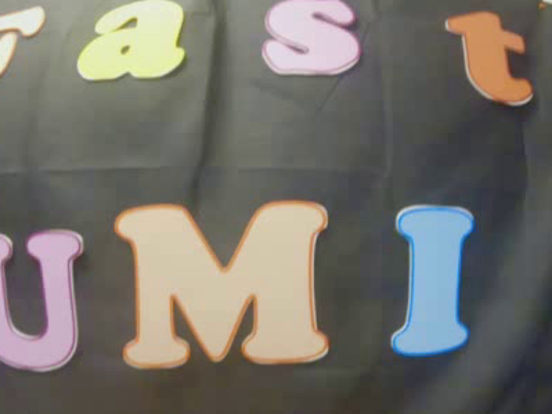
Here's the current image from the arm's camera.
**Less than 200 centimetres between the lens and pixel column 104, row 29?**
Yep

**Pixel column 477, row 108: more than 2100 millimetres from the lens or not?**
Nope

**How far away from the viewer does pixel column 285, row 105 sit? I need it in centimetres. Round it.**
~84 centimetres

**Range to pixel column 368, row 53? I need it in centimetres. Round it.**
~89 centimetres

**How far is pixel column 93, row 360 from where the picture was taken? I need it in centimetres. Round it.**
~71 centimetres

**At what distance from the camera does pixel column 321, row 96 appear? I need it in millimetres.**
~852 millimetres

